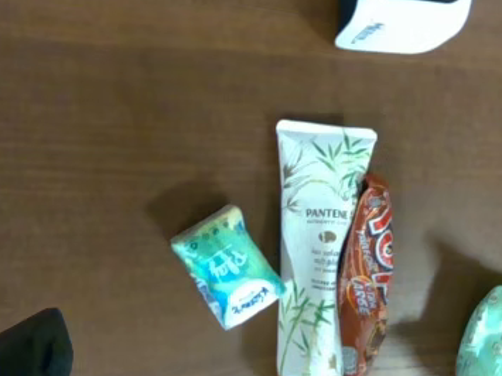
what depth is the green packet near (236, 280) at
Somewhere near 31.0 centimeters.
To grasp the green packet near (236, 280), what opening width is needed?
I'd estimate 4.9 centimeters.
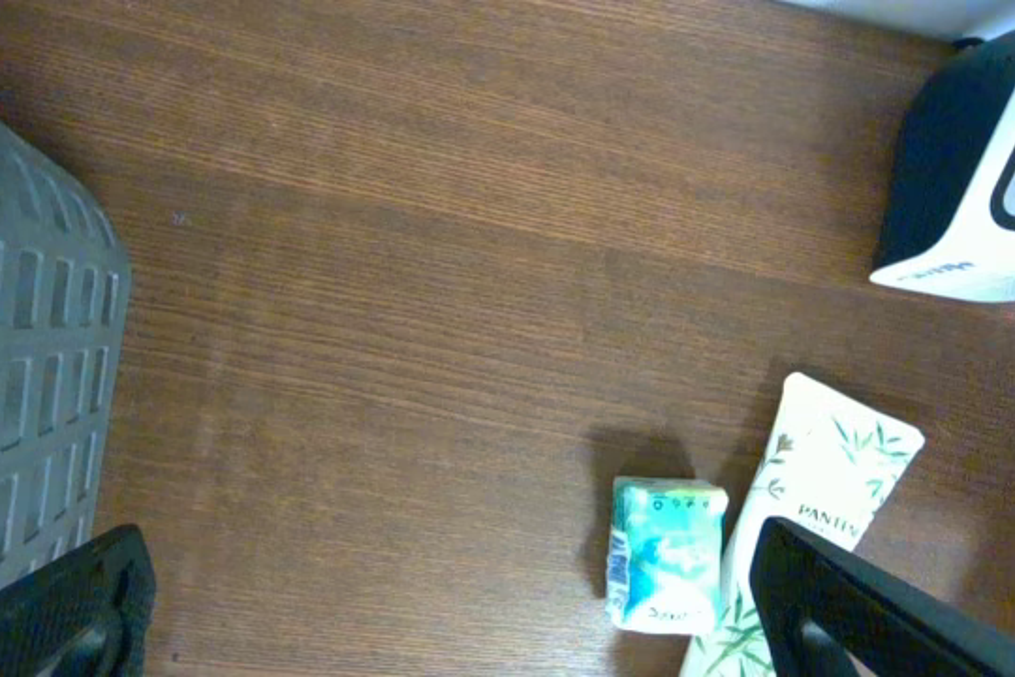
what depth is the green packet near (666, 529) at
Somewhere near 29.9 centimeters.
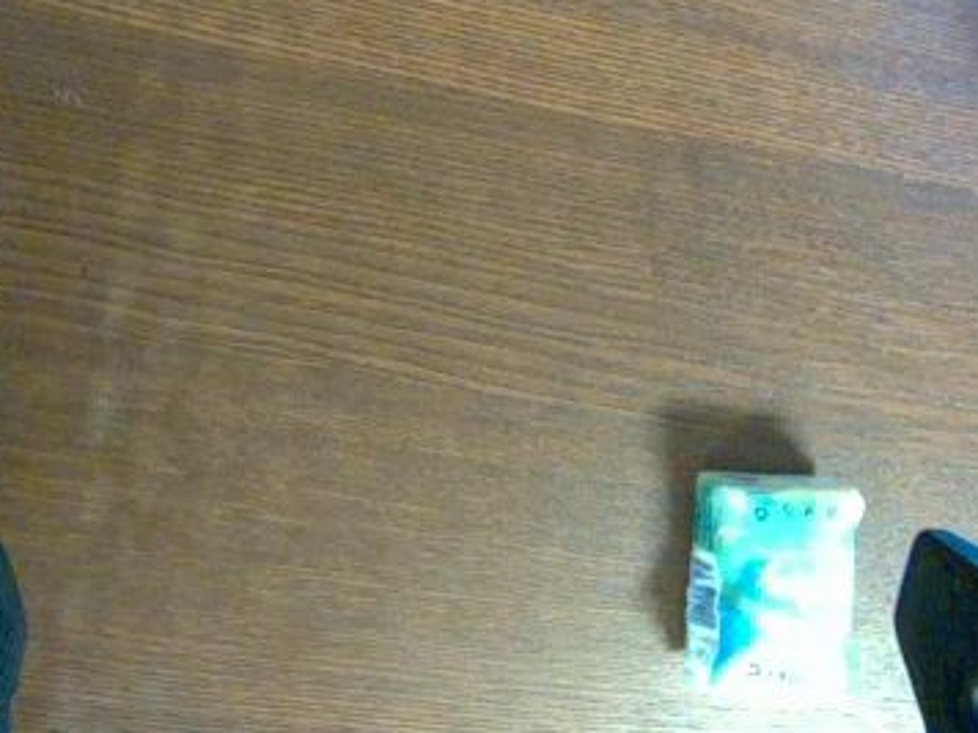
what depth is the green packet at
Somewhere near 29.9 centimeters.
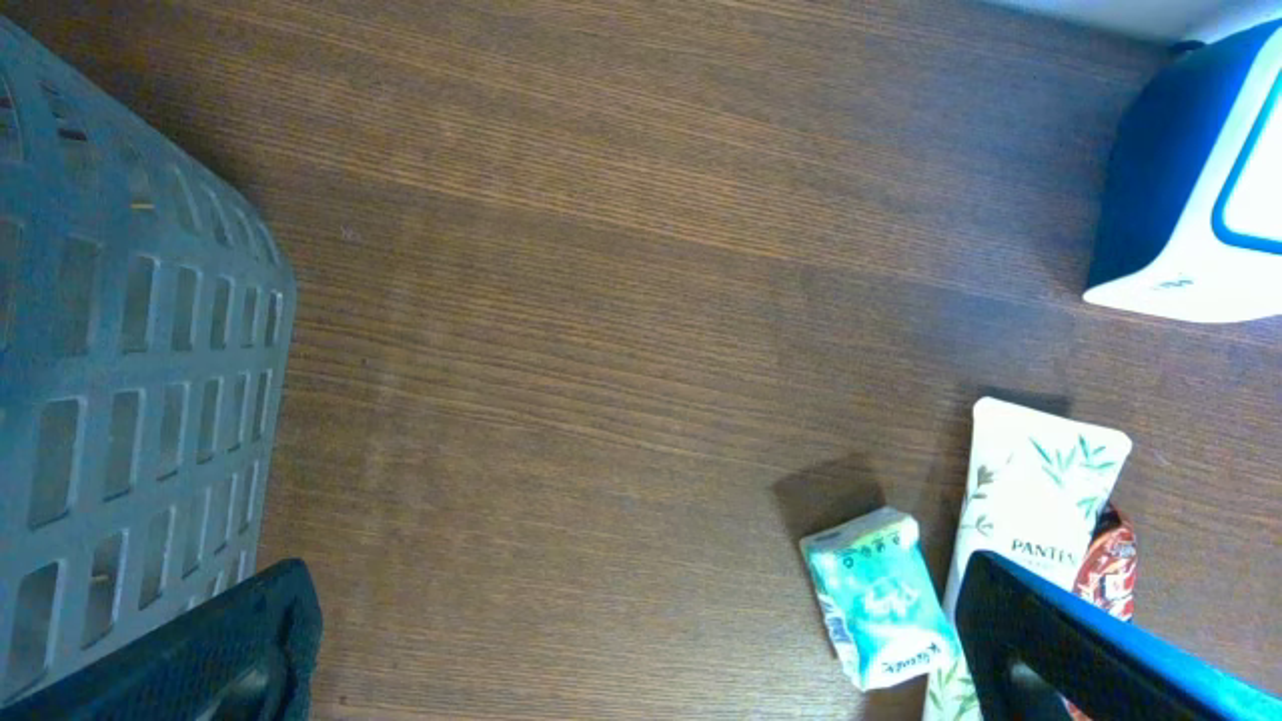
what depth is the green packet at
Somewhere near 29.7 centimeters.
